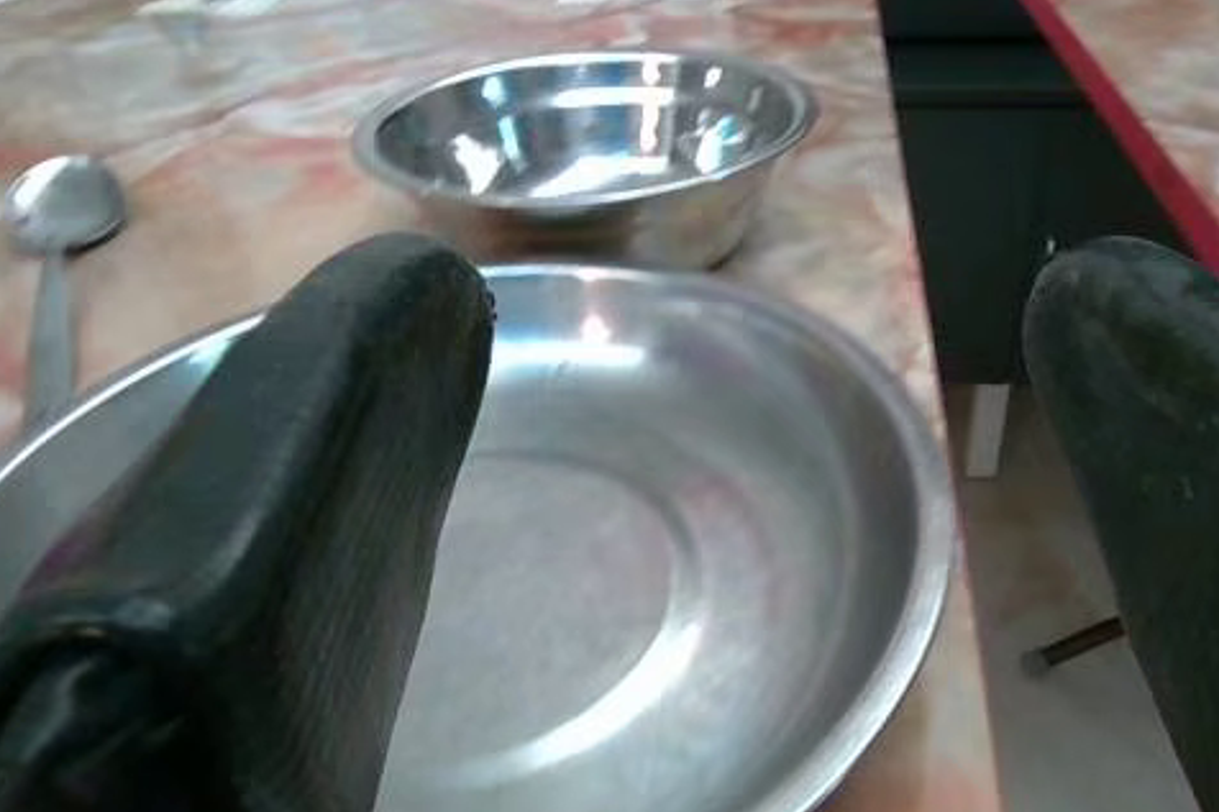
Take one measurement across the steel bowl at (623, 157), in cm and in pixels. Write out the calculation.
Real span ≈ 12.9 cm
Opposite edges: (354, 147), (771, 164)
Span in pixels = √((771 - 354)² + (164 - 147)²) = 417 px
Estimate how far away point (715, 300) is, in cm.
26.0
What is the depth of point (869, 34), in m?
0.58
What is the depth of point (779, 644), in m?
0.21
